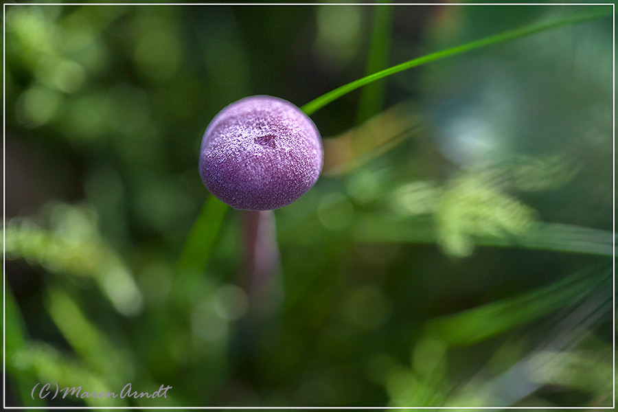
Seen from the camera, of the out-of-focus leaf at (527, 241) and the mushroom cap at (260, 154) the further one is the out-of-focus leaf.
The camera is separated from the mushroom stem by 0.091 m.
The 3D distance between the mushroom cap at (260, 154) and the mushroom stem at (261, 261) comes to 0.030 m.
